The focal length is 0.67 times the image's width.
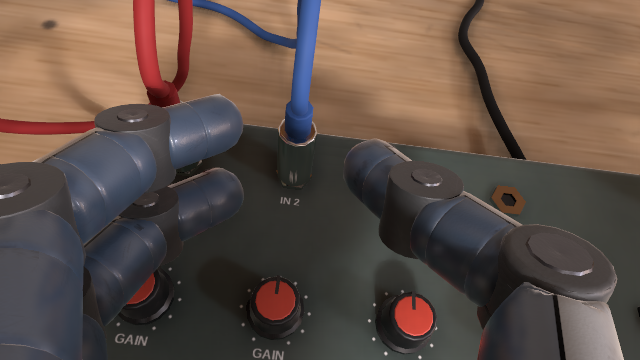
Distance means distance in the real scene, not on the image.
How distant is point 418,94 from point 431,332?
0.17 meters

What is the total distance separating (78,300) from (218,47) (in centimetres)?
23.1

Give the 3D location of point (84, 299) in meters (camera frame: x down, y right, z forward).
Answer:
(0.023, -0.044, 0.082)

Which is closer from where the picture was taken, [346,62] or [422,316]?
[422,316]

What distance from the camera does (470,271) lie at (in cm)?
9.0

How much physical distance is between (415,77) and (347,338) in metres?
0.18

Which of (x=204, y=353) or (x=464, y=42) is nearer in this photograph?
(x=204, y=353)

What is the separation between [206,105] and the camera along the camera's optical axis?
0.361 feet

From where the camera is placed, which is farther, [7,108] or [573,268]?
[7,108]

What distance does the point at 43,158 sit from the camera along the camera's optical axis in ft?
0.26

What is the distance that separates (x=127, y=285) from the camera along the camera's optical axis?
3.73 inches

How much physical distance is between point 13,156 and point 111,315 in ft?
0.56

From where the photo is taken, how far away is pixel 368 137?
0.802 ft

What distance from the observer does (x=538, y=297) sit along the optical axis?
0.239 feet

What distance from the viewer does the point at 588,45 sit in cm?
30.3

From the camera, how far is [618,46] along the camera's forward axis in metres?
0.30

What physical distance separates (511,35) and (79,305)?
0.31 m

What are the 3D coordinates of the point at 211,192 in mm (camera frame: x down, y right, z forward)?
(3, -30, 120)

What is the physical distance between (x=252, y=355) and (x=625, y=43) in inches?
12.97

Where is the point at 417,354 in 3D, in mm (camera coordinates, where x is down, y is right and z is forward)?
(58, 33, 145)

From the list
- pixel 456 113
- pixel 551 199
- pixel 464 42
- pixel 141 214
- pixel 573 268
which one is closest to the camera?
pixel 573 268

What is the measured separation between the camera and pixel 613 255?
0.17m

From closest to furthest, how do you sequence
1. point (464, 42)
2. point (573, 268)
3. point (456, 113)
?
point (573, 268) → point (456, 113) → point (464, 42)
